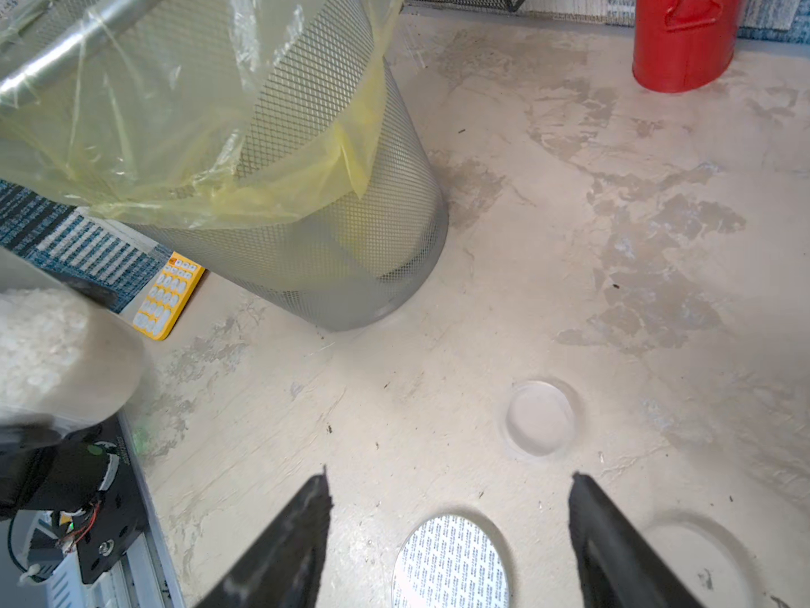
<question>Suppose a hand presses on the camera-view left side of the jar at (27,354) and shoves it sideways; will the jar go toward the gripper or away from the gripper?</question>
<answer>toward the gripper</answer>
<question>If a gradient fades the image to black at its top edge, which of the lid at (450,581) or the jar would be dimmed more?</question>
<answer>the jar</answer>
<question>Sweeping the lid closer to the jar: fingers go on which side of the lid, right or left, in the camera view?</question>
<answer>right</answer>
<question>With +z pointing forward from the camera, does the jar have the greater z coordinate compared with the lid?</question>
<answer>no</answer>
